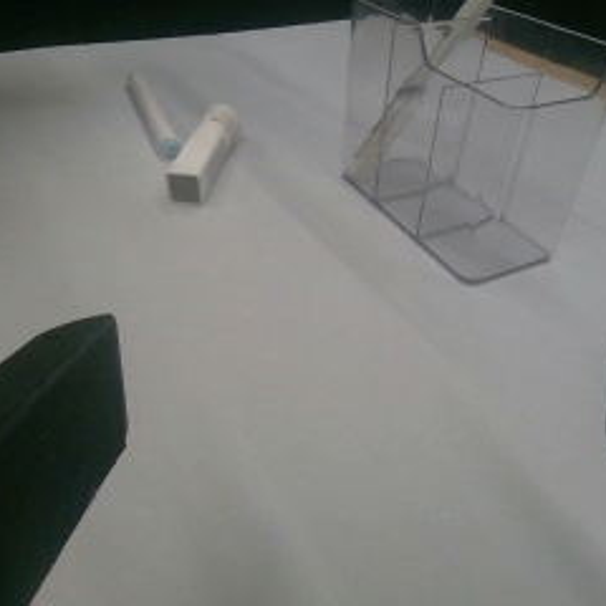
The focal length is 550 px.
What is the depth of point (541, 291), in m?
0.263
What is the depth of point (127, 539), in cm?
16.4
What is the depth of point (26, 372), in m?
0.073
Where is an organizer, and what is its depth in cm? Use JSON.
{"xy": [488, 140], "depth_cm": 22.1}
